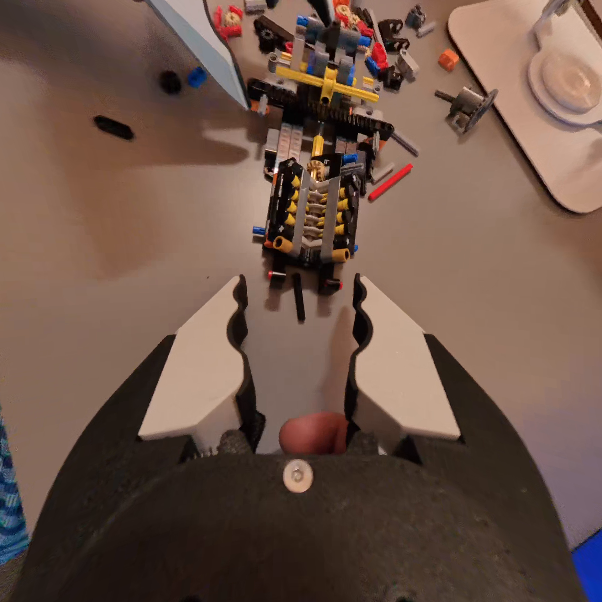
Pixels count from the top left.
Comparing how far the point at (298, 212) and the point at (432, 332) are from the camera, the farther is the point at (432, 332).
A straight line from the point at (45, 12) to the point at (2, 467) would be 32.1 centimeters long.
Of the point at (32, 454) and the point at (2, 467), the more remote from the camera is the point at (2, 467).
